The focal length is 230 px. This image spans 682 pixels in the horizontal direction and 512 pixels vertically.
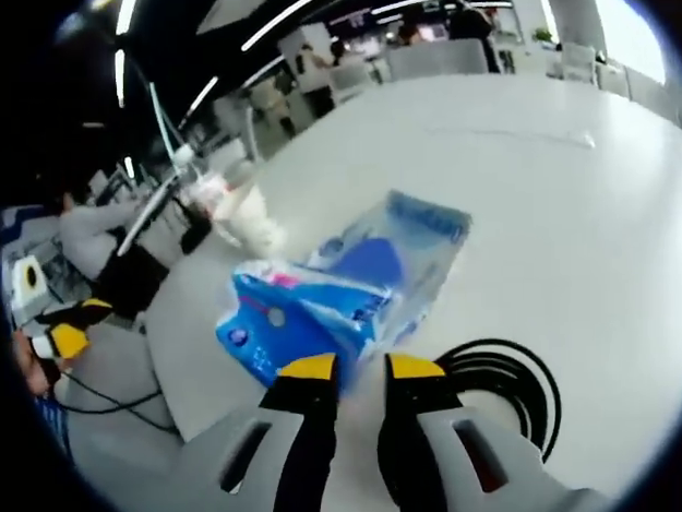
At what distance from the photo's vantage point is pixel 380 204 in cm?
25.0

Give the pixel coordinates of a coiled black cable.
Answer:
[506, 388]

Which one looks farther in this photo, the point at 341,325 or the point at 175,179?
the point at 175,179

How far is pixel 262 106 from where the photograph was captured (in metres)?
3.433

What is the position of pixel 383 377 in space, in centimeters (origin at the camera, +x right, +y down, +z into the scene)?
(2.7, 8.1, 13.8)

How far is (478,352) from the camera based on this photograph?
0.119 metres

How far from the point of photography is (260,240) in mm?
263

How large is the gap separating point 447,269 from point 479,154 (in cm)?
19.7

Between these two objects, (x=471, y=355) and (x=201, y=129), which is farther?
(x=201, y=129)

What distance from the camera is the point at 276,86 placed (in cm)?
315.4

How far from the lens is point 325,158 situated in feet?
1.372

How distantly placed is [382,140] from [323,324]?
1.150 ft

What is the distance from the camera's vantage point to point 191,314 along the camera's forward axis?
0.286 meters

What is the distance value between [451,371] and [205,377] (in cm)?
24.1

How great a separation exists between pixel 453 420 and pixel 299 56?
11.891 feet

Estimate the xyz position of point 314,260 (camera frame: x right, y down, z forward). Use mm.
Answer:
(-26, 4, 229)

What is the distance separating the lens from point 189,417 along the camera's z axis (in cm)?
17.0

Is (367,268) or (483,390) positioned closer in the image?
(483,390)
